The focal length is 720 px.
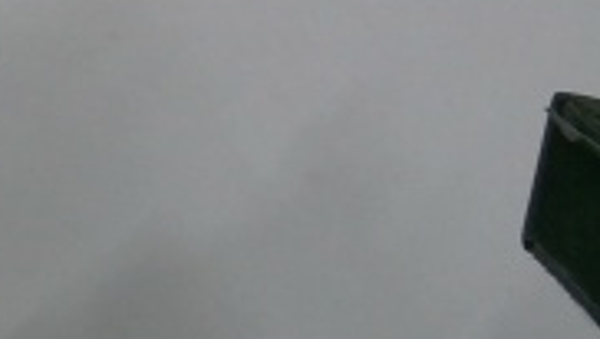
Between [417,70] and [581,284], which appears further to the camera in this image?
[417,70]

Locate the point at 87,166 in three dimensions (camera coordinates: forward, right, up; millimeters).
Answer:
(151, -46, 1)

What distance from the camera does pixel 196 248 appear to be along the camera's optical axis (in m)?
0.146

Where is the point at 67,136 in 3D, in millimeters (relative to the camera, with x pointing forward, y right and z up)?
(153, -52, 7)

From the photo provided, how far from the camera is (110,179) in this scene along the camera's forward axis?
0.150 meters

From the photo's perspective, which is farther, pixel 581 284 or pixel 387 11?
pixel 387 11

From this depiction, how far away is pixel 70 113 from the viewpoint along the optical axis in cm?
15.6

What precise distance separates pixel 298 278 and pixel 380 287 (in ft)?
0.054

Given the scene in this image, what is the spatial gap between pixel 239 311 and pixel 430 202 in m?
0.048

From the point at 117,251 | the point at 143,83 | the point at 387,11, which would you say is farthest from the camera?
the point at 387,11

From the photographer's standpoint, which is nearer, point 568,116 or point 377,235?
point 568,116

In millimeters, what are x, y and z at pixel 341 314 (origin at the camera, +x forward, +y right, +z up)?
(145, 7, -28)

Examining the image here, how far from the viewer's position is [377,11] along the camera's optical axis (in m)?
0.184

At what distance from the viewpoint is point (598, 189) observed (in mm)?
94

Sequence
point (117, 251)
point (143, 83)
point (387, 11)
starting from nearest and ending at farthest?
1. point (117, 251)
2. point (143, 83)
3. point (387, 11)

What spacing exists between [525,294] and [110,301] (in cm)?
8.3

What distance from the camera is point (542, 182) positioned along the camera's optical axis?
0.104 meters

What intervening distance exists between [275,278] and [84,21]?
0.078 m

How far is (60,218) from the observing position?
14.4 cm

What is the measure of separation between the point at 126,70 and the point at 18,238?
0.156 feet

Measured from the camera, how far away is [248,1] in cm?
17.9

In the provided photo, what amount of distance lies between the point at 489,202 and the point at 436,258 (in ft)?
0.061

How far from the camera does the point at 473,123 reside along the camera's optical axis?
0.172 m
